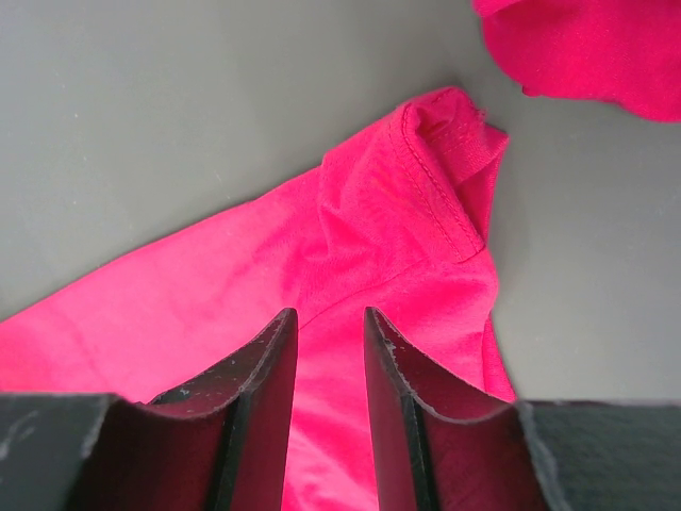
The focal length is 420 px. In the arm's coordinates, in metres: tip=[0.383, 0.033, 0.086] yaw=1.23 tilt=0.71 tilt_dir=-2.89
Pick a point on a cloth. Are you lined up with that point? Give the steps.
Cloth: at (381, 228)
Going straight down, the gripper lands at: (383, 269)
Offset right in the image ≈ 0.003 m
Offset up in the image ≈ 0.022 m
Image right, in the arm's axes = (cos(yaw), sin(yaw)) = (cos(1.23), sin(1.23)) = (0.334, 0.942)
Image up, in the arm's axes = (-sin(yaw), cos(yaw)) = (-0.942, 0.334)
Move = offset right · image right + offset up · image up = 0.003 · (0.334, 0.942) + 0.022 · (-0.942, 0.334) = (-0.020, 0.010) m
Target = tip + move = (0.383, 0.033) + (-0.020, 0.010) = (0.363, 0.043) m
Length of the move = √((-0.020)² + 0.010²) = 0.022 m
Lined up (within 0.02 m)? 0.022 ≥ 0.02, so no
